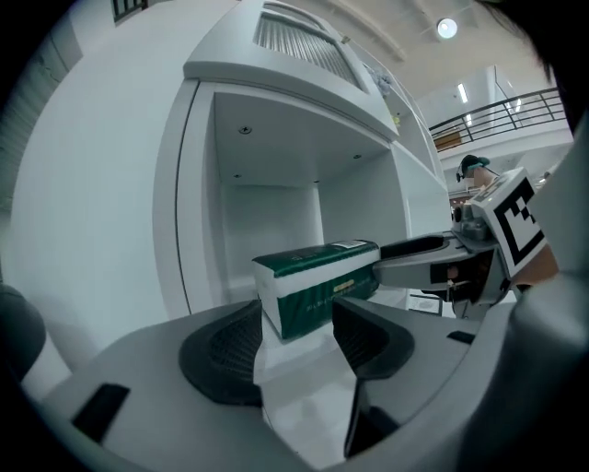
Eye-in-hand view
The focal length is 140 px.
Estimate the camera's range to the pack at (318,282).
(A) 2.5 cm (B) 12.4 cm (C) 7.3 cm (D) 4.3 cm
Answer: (B) 12.4 cm
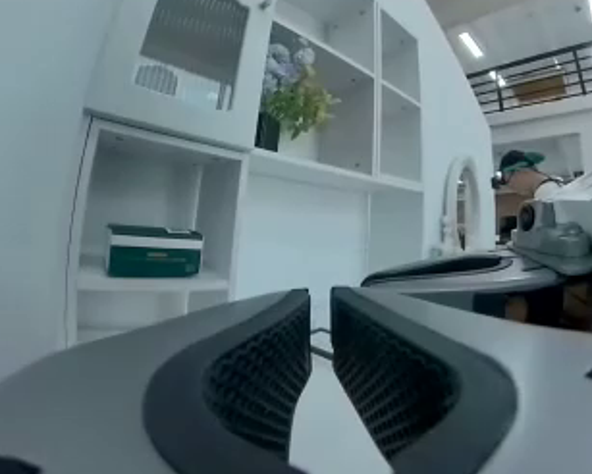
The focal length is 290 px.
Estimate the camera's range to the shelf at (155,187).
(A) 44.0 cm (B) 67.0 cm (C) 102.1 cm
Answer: (B) 67.0 cm
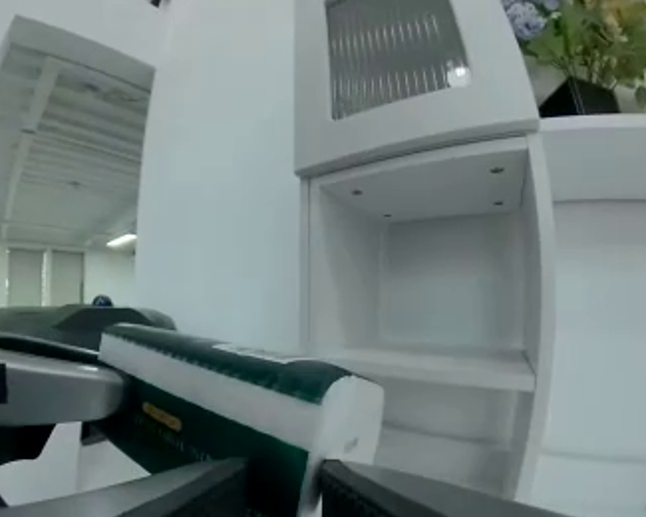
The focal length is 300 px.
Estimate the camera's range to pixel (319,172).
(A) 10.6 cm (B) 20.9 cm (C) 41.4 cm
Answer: (C) 41.4 cm
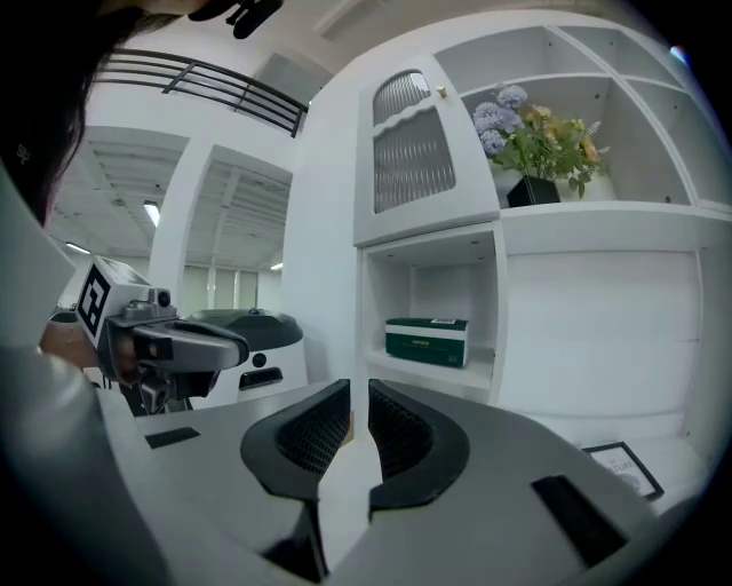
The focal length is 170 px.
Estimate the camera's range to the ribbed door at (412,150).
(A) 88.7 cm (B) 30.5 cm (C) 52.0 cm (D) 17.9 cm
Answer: (B) 30.5 cm
